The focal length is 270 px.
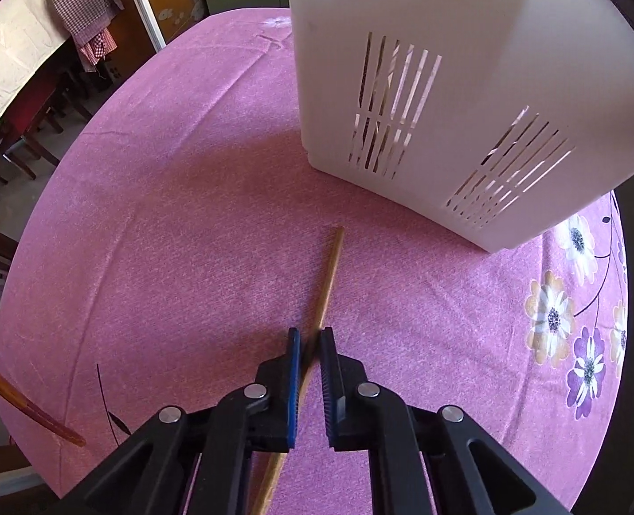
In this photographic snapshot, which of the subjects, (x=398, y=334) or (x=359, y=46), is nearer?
(x=359, y=46)

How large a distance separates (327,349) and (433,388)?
2.60 inches

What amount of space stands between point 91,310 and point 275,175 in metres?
0.146

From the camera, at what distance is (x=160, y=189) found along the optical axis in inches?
6.02

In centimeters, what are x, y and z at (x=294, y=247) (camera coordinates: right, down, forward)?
(-1.2, -0.5, 14.1)

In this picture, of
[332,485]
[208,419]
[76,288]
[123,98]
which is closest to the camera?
[208,419]

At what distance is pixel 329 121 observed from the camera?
11.1 centimetres

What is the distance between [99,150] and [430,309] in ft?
0.916

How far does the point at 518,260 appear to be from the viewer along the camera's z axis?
0.464ft

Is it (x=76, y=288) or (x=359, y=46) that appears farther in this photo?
(x=76, y=288)

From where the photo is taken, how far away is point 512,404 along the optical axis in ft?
0.372

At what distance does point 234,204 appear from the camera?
0.486 ft

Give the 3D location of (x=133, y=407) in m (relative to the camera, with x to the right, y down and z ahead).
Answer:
(-0.103, 0.083, 0.111)

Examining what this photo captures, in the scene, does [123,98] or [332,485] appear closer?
[332,485]

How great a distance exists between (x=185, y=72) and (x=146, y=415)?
0.284m

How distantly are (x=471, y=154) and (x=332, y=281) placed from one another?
87 millimetres

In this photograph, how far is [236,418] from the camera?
0.063 m

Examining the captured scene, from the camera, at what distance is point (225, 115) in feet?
0.566

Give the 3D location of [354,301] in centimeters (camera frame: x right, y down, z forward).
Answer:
(1.8, 2.1, 13.2)

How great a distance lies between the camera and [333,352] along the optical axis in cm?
9.8

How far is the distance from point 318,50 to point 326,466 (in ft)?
0.585

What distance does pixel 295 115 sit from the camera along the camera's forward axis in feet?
0.565

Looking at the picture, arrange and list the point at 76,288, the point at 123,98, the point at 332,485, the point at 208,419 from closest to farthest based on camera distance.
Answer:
1. the point at 208,419
2. the point at 332,485
3. the point at 76,288
4. the point at 123,98
